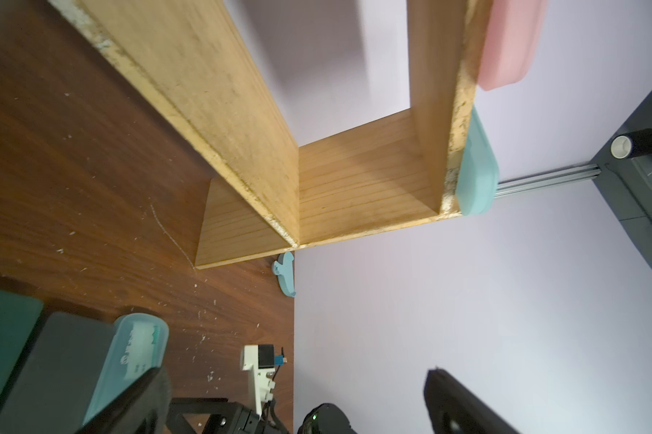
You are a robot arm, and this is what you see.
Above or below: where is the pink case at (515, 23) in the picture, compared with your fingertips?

In the picture, the pink case at (515, 23) is above the fingertips.

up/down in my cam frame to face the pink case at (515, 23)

Direction: up.

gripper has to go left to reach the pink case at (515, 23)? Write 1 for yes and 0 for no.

0

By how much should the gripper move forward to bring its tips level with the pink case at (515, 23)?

4in forward.

